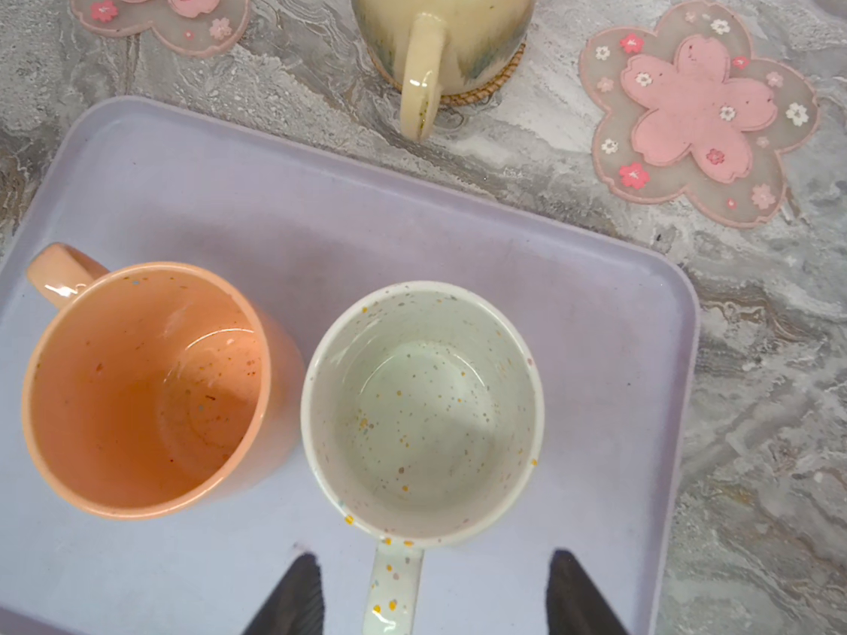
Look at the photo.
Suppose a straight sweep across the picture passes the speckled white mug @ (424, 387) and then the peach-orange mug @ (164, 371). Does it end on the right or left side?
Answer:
Left
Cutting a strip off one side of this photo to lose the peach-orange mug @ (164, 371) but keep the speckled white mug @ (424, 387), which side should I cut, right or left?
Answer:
Left
